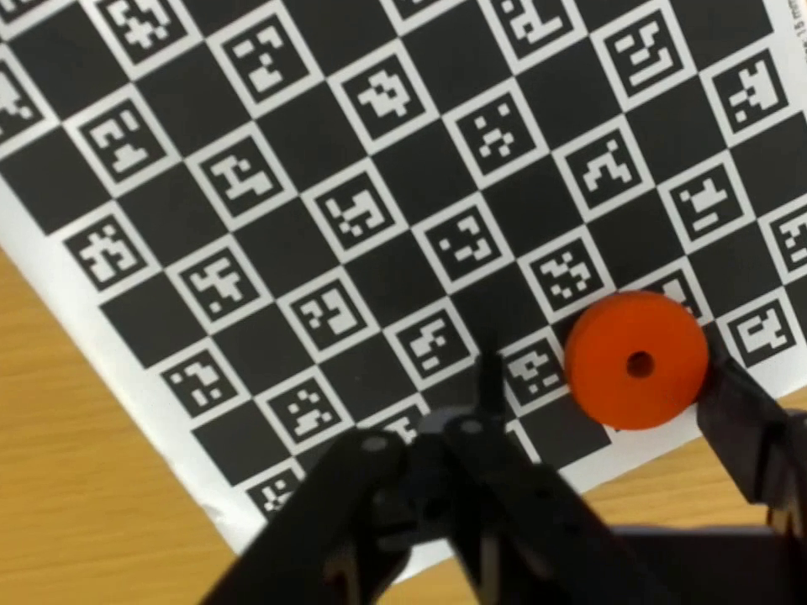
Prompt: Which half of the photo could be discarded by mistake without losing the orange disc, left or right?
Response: Left.

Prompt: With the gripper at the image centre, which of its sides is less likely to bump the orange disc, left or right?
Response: Left.

